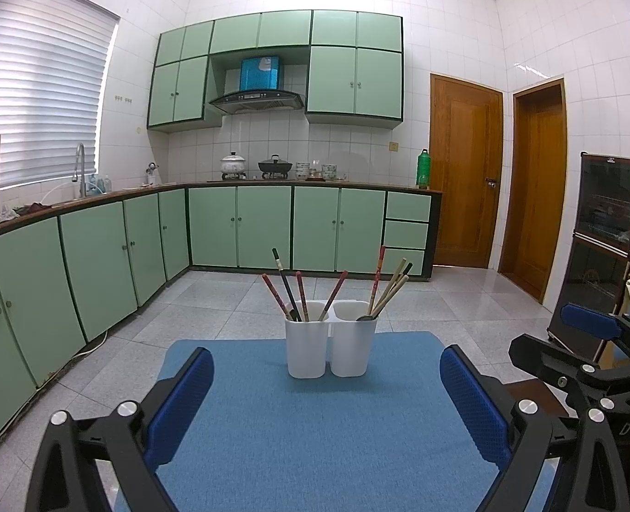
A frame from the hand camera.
[request] Give a pixel on the mat, and its distance along the optical axis in m.
[reply] (308, 450), 0.31 m
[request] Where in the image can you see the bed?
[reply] not visible
[request] distance camera pixel (360, 132)
[m]
[reply] 2.46 m
[request] Compute the norm of the vector from pixel (199, 126) to pixel (283, 136). [m]
[reply] 0.86 m
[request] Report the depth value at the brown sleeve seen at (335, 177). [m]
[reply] not in view
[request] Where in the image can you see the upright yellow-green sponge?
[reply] upright yellow-green sponge not found
